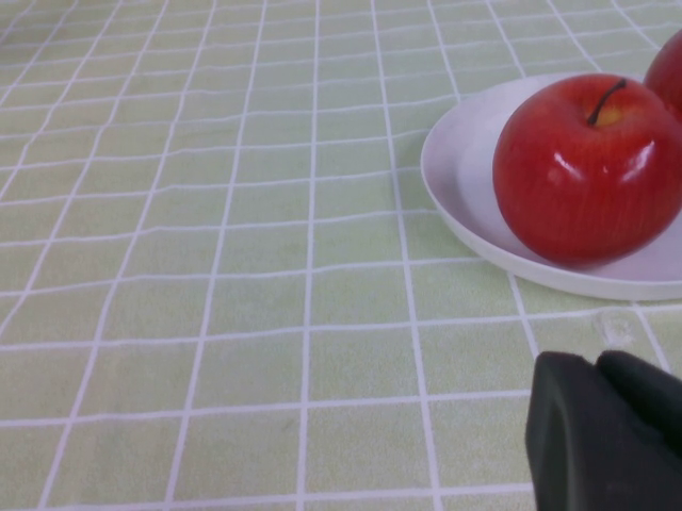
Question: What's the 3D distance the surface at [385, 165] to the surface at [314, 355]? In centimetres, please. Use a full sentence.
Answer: The actual distance between the surface at [385, 165] and the surface at [314, 355] is close to 14.8 cm.

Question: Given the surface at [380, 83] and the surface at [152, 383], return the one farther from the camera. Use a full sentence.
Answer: Looking at the surface at [380, 83] and the surface at [152, 383], the one further back is the surface at [380, 83].

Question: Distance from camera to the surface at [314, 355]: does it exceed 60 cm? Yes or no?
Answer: No

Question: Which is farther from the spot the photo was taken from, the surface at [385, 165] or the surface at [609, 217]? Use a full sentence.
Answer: Of the surface at [385, 165] and the surface at [609, 217], the more remote from the camera is the surface at [385, 165].

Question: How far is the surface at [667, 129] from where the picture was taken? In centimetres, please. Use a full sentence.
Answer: The camera's distance to the surface at [667, 129] comes out to 25.0 cm.

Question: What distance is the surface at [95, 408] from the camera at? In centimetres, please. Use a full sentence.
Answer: The surface at [95, 408] sits 27.0 cm from the camera.

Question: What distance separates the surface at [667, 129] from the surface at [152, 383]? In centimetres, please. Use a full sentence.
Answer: Measured point to point, the surface at [667, 129] and the surface at [152, 383] are 23.1 cm apart.

